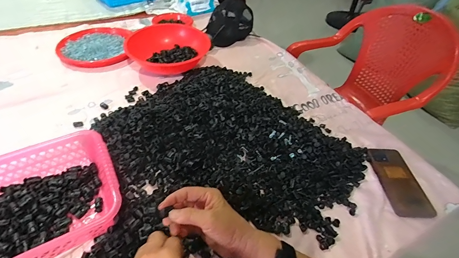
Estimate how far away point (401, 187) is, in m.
0.521
